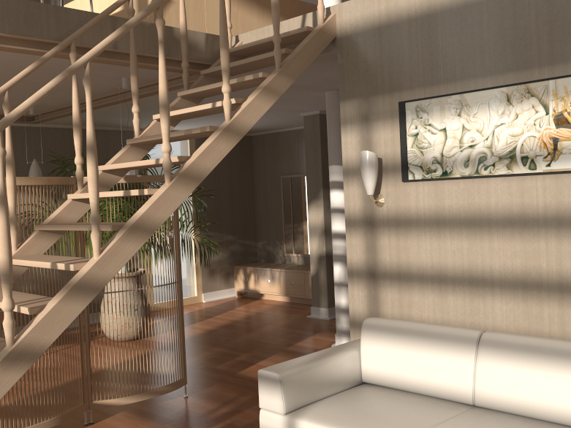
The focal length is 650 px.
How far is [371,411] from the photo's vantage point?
3.13 m

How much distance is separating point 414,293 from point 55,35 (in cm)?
273

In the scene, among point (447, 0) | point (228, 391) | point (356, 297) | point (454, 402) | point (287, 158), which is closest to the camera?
point (454, 402)

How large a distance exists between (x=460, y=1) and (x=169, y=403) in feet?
10.9

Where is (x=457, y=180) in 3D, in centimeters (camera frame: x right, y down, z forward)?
(98, -19, 370)

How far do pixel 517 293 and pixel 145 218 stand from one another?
200 centimetres

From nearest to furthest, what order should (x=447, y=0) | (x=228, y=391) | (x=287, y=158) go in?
(x=447, y=0)
(x=228, y=391)
(x=287, y=158)

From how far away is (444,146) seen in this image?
3730 mm

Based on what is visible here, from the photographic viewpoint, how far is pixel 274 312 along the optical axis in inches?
319

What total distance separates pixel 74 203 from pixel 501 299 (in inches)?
100

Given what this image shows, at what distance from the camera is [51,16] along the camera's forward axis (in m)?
4.00

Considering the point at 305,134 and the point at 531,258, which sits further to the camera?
the point at 305,134

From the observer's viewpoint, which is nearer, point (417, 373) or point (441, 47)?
point (417, 373)

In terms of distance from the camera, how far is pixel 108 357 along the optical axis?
617 cm

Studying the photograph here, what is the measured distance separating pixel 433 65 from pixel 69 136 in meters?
5.29

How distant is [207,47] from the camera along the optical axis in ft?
15.9

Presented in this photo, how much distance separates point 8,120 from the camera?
2760 mm

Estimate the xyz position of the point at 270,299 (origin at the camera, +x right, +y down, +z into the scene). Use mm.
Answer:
(-213, 1187, 9061)

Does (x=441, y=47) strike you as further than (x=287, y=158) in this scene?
No

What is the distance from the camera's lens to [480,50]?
11.6 ft

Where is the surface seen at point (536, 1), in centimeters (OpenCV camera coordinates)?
(130, -110, 332)

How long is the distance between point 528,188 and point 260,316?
16.1 feet

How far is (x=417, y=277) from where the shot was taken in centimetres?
393
